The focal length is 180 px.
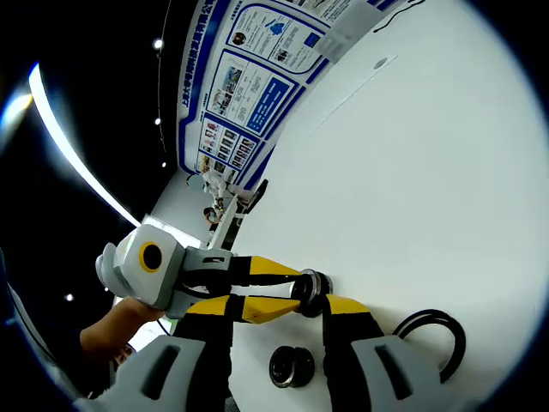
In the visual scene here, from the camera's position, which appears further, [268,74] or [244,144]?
[244,144]

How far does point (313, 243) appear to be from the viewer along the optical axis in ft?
0.669

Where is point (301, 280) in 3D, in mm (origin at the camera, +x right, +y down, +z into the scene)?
(21, 59, 150)

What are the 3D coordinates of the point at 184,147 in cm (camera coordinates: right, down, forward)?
(-205.4, -142.5, 340.8)

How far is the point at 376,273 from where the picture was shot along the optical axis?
0.109 metres

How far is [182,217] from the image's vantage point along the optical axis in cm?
394.7

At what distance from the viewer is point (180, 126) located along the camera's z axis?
2.861 metres

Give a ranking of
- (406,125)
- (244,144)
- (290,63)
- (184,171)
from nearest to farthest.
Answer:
(406,125), (290,63), (244,144), (184,171)

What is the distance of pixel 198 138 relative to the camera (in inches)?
121.21

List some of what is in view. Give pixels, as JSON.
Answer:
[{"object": "loose black rubber ring", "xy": [442, 330]}]

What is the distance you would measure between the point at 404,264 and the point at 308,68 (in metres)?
2.258

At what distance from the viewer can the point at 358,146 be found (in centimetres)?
20.5

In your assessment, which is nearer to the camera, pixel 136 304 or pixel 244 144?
pixel 136 304

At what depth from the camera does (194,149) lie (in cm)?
341.9

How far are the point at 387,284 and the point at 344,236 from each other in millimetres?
70

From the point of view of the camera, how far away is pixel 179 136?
313.6cm

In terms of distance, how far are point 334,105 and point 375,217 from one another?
356 mm

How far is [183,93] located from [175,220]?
287.1cm
